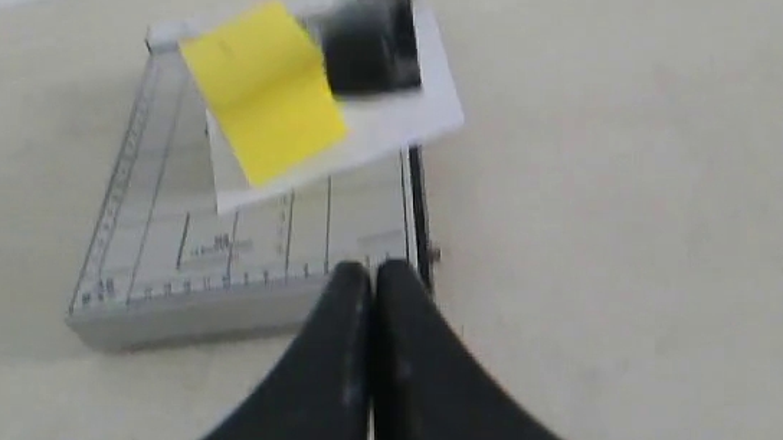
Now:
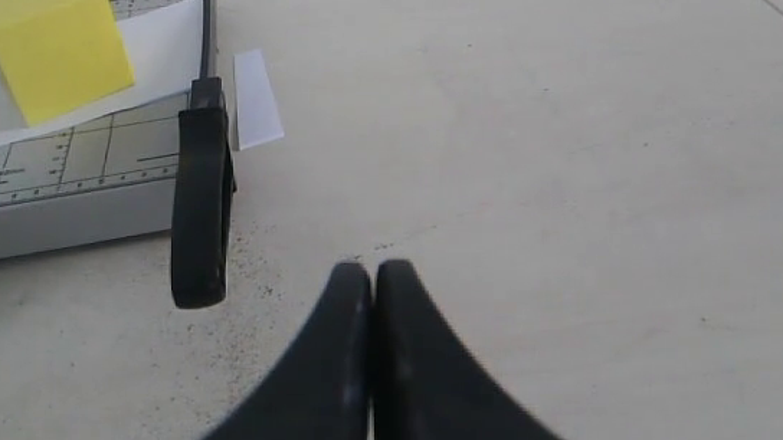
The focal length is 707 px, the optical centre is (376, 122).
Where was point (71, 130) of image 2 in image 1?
[291, 193]
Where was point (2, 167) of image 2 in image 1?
[231, 238]
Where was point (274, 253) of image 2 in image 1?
[504, 346]
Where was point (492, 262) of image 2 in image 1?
[766, 386]
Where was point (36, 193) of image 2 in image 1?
[266, 275]
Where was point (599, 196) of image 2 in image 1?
out of view
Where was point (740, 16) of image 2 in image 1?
out of view
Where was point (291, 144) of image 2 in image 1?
[511, 201]
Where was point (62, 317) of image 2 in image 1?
hidden
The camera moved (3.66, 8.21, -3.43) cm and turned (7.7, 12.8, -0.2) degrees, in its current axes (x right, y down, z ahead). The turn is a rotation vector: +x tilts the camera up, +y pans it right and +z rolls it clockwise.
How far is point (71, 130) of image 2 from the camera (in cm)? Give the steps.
Match in image 1: (291, 193)
Lens distortion: small
Corrected for the turn = (291, 193) rotated by (-7.7, -12.8, 0.2) degrees = (119, 297)
Disparity in y = 297 - 130 = 167 px
Pixels from centre = 297 - 122 = 175 px
Depth = (focal length * move down - pixels from centre * move ahead) / disparity = (707 * 8.21 - 175 * (-3.43)) / 167 = (5804.47 - (-600.25)) / 167 = 6404.72 / 167 = 38.4 cm
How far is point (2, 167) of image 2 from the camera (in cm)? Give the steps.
Match in image 1: (231, 238)
Lens distortion: small
Corrected for the turn = (231, 238) rotated by (-7.7, -12.8, 0.2) degrees = (46, 351)
Disparity in y = 351 - 167 = 184 px
Pixels from centre = 351 - 122 = 229 px
Depth = (focal length * move down - pixels from centre * move ahead) / disparity = (707 * 8.21 - 229 * (-3.43)) / 184 = (5804.47 - (-785.47)) / 184 = 6589.94 / 184 = 35.8 cm
